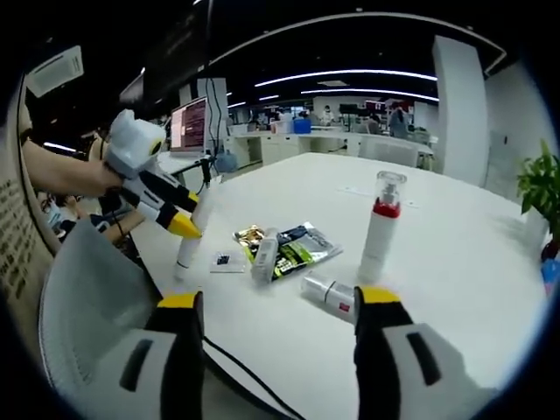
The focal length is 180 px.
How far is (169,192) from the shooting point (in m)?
0.25

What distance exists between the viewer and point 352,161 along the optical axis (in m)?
0.98

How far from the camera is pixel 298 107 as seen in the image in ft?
16.57

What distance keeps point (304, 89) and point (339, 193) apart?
5.55 m

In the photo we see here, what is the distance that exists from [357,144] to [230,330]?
2451 millimetres

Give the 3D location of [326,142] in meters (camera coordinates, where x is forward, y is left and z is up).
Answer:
(3.471, -0.991, 1.371)

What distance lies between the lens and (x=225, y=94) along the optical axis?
4346 mm

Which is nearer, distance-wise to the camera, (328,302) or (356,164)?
(328,302)

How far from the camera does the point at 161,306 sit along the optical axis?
0.248 ft

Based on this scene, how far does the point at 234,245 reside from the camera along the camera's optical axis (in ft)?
1.21

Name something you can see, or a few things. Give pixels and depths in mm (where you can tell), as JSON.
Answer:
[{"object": "small bottle", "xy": [328, 294], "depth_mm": 217}, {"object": "red collar", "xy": [386, 209], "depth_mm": 200}, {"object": "others", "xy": [250, 235], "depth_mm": 394}, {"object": "black cable", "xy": [259, 380]}, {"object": "grey chair", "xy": [92, 302]}, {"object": "small card", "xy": [223, 259], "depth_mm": 328}]

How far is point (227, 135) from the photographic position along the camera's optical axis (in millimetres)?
3756

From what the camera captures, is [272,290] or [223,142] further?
[223,142]

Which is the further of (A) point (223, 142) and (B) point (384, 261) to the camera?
(A) point (223, 142)

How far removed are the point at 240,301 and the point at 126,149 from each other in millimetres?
260

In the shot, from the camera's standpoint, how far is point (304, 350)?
169mm

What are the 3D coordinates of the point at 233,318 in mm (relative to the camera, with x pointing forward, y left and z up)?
(217, 62, -150)

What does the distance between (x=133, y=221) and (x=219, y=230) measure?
342mm
